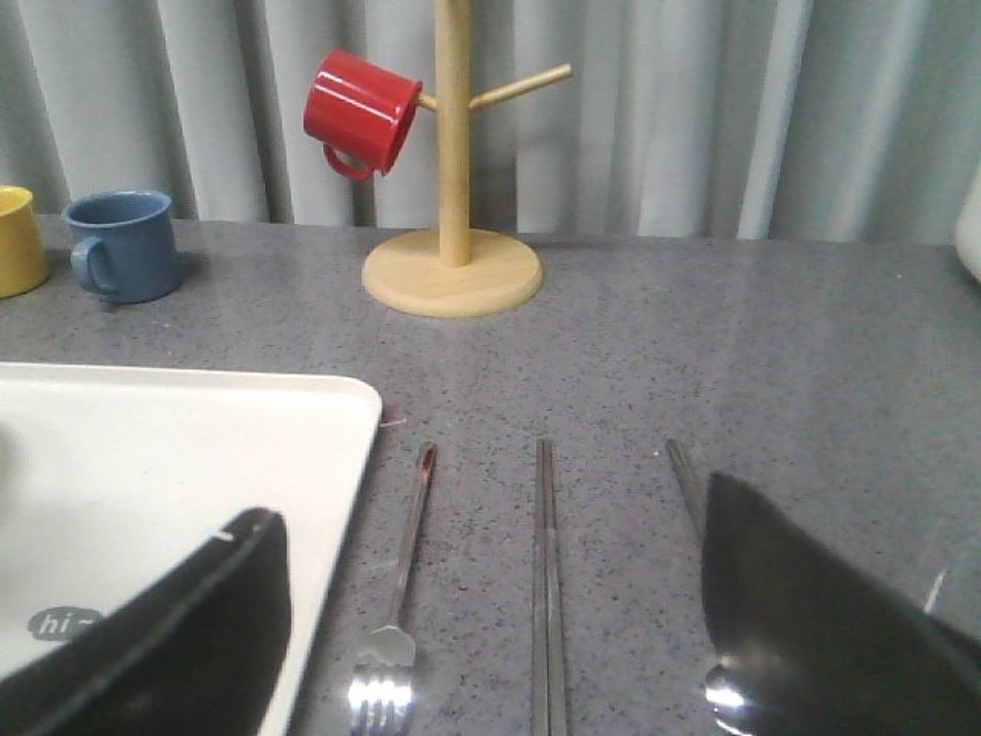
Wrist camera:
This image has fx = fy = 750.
If the end effector travels 20 cm straight along where it's pointed, does it stop short of the fork at column 379, row 693? Yes or no?
no
Give the horizontal offset in the image from the fingertips to the fork at column 379, row 693.
4.7 cm to the left
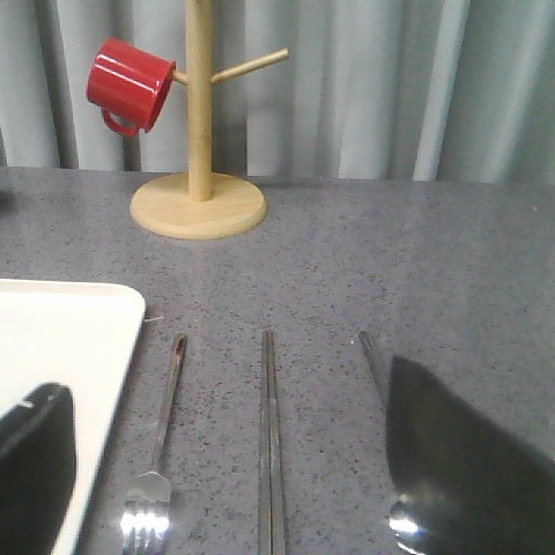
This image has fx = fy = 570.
If the end effector travels 20 cm straight along where it's pointed, does it stop short of the fork at column 146, row 519? Yes or no?
no
Give the horizontal offset in the image from the fingertips to the fork at column 146, row 519.
4.5 cm to the left
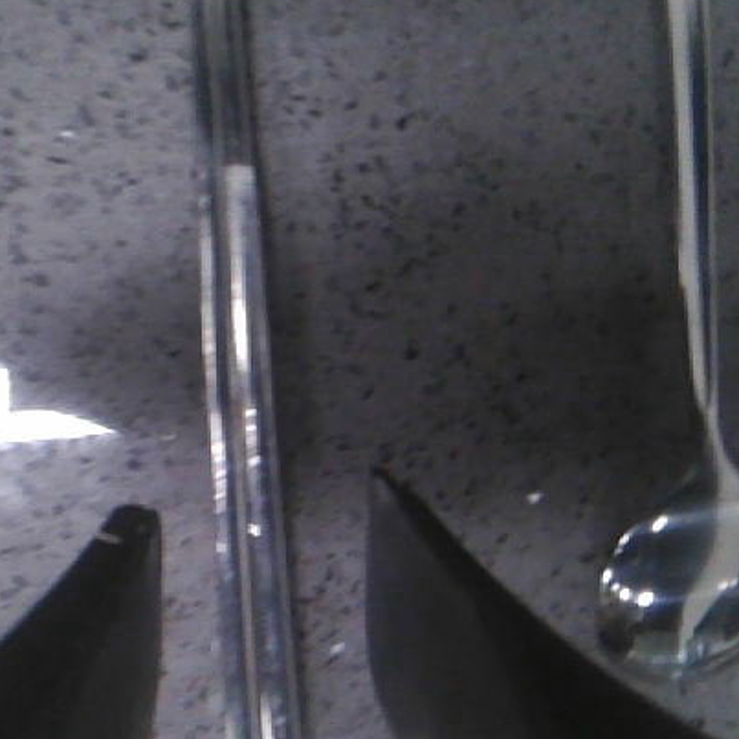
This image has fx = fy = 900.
If the end effector travels 7 cm straight along where it's pointed, does it stop short of the spoon? Yes or no?
no
Give the horizontal offset in the image from the fingertips to the spoon.
8.1 cm to the right
